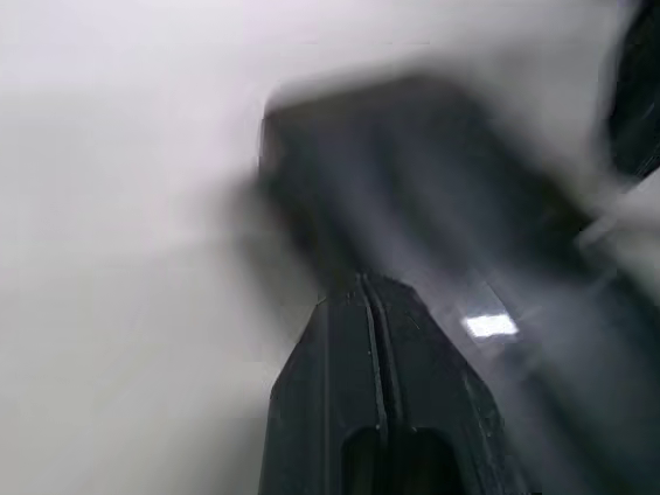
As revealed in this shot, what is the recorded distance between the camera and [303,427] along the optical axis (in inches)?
2.25

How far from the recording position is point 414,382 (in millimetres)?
63

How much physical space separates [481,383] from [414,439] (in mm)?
14

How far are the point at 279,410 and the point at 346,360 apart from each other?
0.038 feet

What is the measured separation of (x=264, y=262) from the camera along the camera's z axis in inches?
4.77

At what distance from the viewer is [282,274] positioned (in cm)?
11.9

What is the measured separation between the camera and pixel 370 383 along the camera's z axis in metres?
0.062

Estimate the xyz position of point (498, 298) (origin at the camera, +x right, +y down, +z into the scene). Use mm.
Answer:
(40, 12, 112)

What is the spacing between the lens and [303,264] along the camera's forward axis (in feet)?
0.392

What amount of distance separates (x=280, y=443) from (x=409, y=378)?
19 mm

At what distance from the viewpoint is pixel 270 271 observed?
12.0cm

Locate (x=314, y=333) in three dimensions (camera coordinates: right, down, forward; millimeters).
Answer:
(-2, 13, 69)

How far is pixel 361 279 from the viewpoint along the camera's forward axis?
8.3cm

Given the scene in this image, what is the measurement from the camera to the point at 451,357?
6.7cm

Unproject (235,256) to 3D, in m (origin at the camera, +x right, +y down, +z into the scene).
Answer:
(-0.025, 0.002, 0.122)
